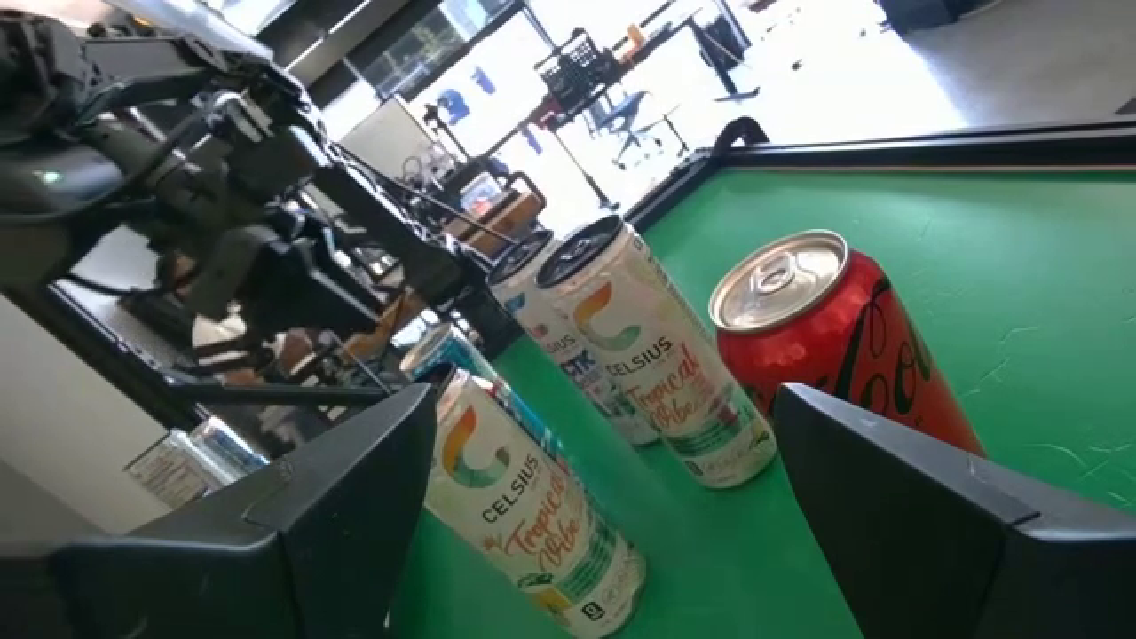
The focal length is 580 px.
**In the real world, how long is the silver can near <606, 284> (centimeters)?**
About 16.8 cm.

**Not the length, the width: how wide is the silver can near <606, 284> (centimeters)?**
About 5.4 cm.

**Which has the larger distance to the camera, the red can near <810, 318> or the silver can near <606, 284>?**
The silver can.

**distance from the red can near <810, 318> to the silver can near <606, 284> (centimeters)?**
About 10.6 cm.

